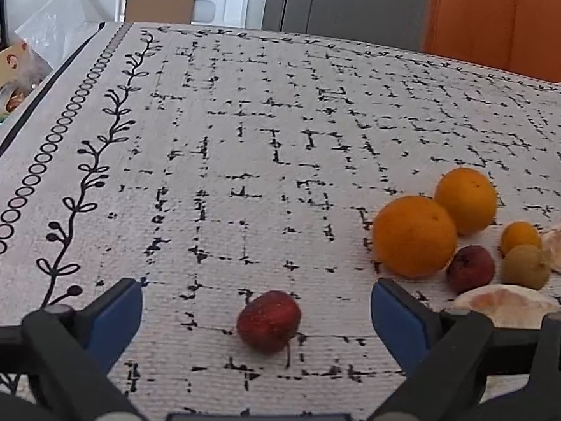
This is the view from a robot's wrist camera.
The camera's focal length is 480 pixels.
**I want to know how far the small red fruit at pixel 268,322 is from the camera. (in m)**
0.173 meters

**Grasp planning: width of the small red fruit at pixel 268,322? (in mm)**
26 millimeters

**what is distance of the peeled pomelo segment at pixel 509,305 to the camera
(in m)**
0.194 meters

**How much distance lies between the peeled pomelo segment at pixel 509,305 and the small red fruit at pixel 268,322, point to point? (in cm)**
11.5 centimeters

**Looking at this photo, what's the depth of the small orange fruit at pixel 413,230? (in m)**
0.212 meters

